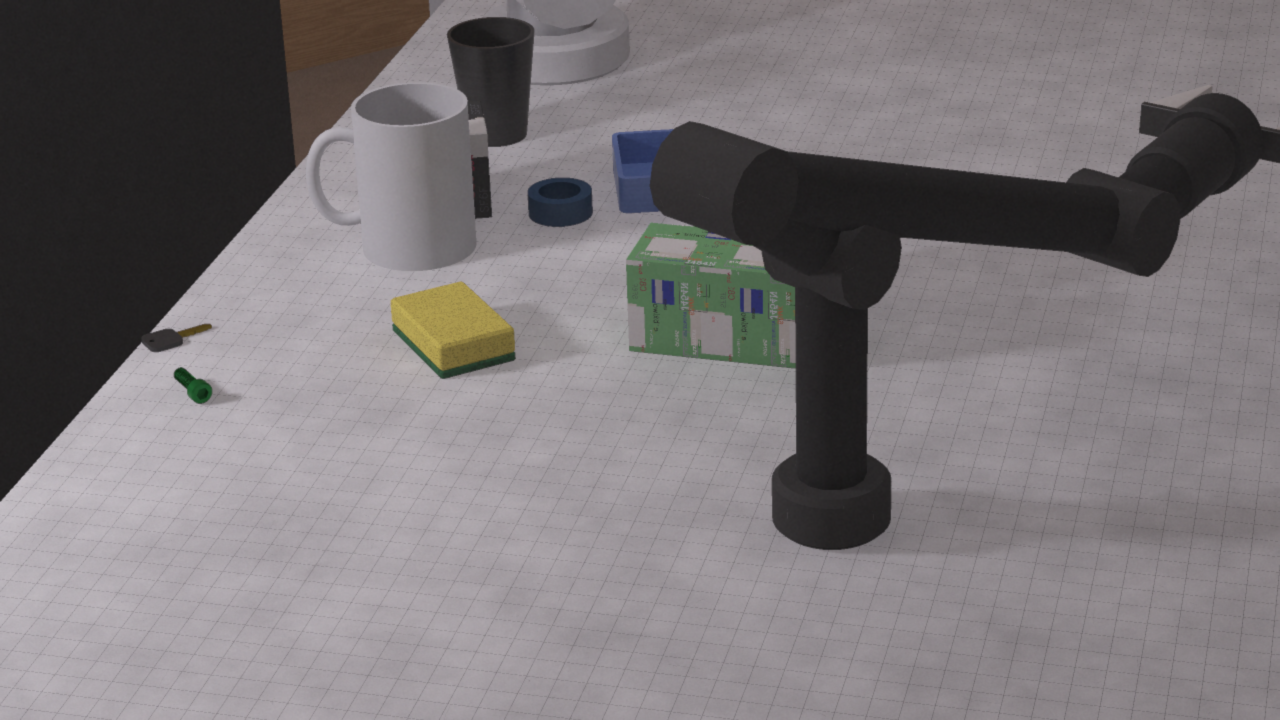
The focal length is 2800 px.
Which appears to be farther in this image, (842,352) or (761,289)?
(761,289)

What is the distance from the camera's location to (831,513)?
166.5 cm

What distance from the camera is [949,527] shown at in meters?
1.700

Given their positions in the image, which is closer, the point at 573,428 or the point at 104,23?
the point at 573,428

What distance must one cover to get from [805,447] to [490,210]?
20.53 inches

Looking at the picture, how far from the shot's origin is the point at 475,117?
211.5 centimetres

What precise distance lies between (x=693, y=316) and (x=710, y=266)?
0.040 meters

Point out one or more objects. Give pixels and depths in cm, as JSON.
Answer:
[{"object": "box", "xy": [707, 299], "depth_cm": 188.3}, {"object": "bolt", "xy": [193, 386], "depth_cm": 186.4}]

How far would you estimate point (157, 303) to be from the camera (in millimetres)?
2703

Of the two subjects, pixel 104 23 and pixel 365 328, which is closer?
pixel 365 328

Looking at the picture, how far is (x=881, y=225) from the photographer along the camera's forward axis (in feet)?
5.244

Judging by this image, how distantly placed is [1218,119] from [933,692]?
0.510 meters

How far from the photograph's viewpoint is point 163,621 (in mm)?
1634

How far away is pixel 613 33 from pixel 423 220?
0.403m

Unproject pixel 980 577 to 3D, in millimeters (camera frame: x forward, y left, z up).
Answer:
(1649, -200, -128)

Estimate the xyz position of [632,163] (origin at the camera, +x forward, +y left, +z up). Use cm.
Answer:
(219.6, 0.6, 15.4)

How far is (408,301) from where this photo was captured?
1941mm

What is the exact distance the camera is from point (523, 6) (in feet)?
7.696
